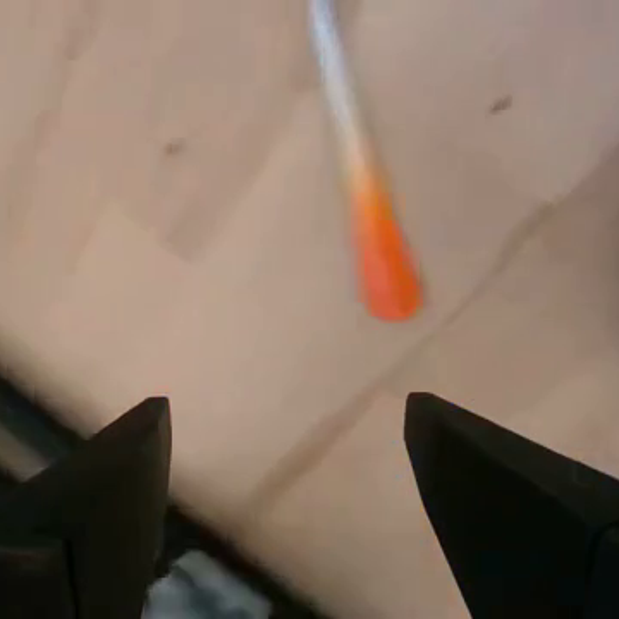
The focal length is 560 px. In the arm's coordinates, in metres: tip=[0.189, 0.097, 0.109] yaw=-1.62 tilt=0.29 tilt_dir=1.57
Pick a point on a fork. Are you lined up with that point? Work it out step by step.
Fork: pixel (360, 205)
Where the gripper would land: (349, 252)
Gap right in the image ≈ 0.003 m
Gap up in the image ≈ 0.019 m
Image right, in the arm's axes = (cos(yaw), sin(yaw)) = (cos(-1.62), sin(-1.62)) = (-0.049, -0.999)
Image up, in the arm's axes = (-sin(yaw), cos(yaw)) = (0.999, -0.049)
Move = gap right · image right + gap up · image up = 0.003 · (-0.049, -0.999) + 0.019 · (0.999, -0.049) = (0.019, -0.004) m
Goal = tip + move = (0.189, 0.097) + (0.019, -0.004) = (0.208, 0.093) m
Distance to move = √(0.019² + (-0.004)²) = 0.019 m
Lined up (within 0.02 m)? 0.019 < 0.02, so yes
